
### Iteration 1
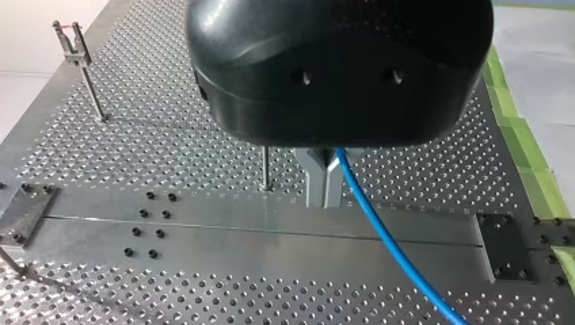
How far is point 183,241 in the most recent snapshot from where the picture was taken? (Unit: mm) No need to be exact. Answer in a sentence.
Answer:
It's about 529 mm away.
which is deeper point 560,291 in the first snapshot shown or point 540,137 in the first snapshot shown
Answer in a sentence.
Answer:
That's point 540,137 in the first snapshot shown.

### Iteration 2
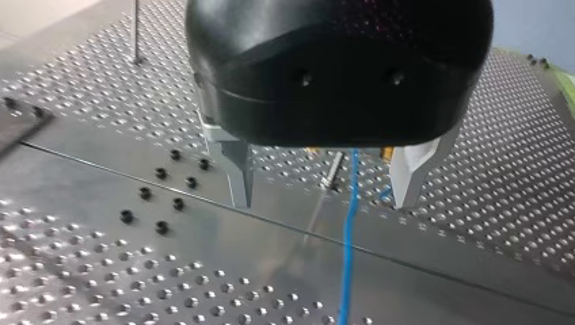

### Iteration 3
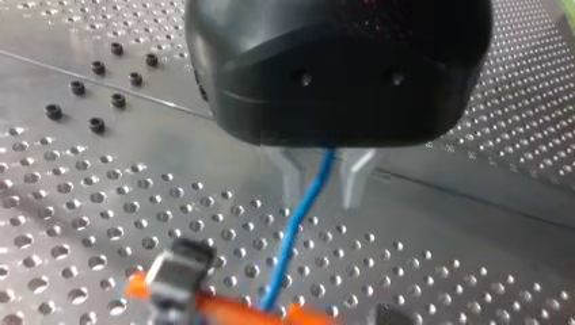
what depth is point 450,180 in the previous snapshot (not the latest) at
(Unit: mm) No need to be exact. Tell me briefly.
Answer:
Maybe 486 mm.

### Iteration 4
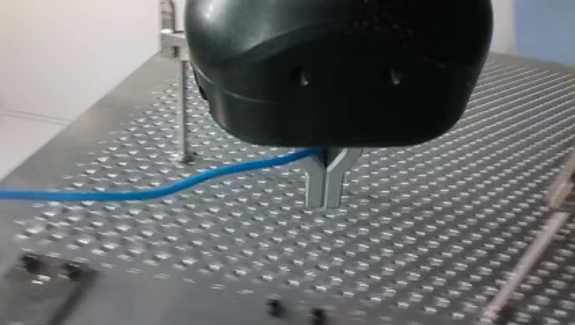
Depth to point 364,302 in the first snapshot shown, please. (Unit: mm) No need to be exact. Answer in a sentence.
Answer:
It's 482 mm away.
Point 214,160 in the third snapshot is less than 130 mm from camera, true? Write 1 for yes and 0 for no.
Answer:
0
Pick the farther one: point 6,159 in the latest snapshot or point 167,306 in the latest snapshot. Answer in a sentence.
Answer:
My answer is point 6,159 in the latest snapshot.
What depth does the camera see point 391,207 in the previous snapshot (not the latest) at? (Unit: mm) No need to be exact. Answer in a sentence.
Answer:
The camera is 303 mm from point 391,207 in the previous snapshot (not the latest).
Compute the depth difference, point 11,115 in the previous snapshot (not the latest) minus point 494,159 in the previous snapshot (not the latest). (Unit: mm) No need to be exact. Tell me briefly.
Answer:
About -97 mm.
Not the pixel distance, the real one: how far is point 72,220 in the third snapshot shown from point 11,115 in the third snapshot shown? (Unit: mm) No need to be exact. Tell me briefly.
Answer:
98 mm or so.
